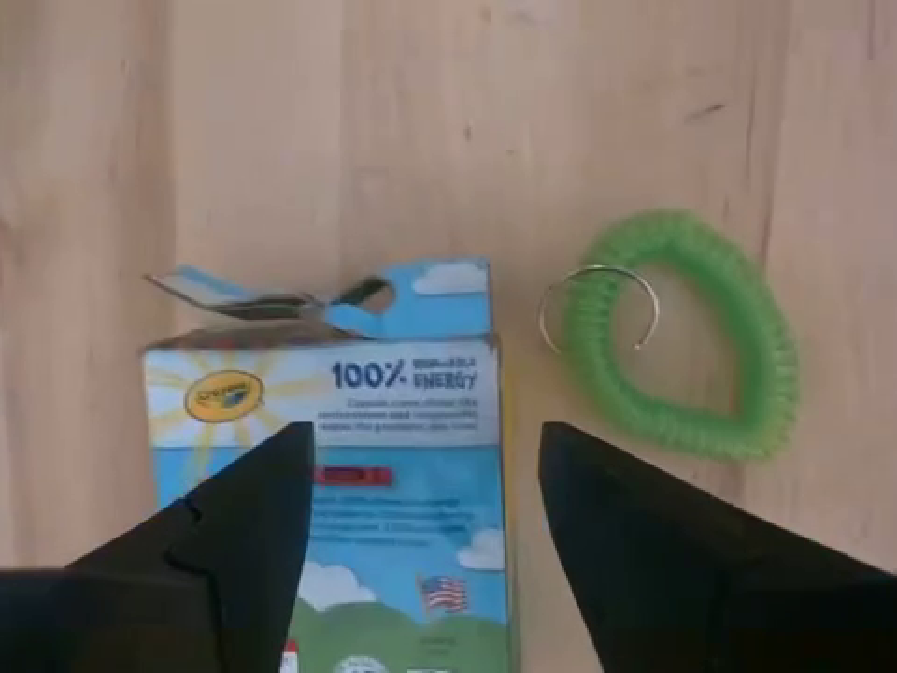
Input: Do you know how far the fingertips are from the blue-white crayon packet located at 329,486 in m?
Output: approx. 0.022 metres
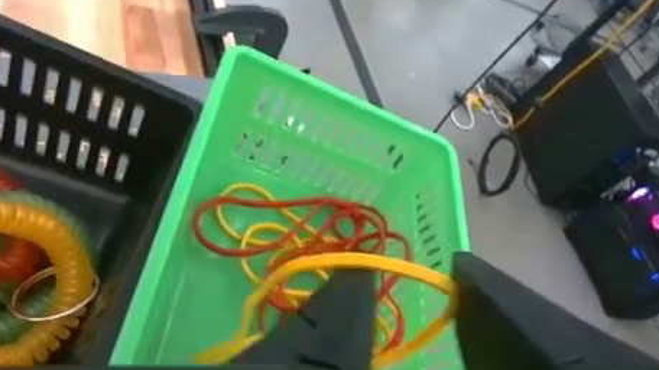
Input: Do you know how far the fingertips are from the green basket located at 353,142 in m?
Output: approx. 0.124 metres
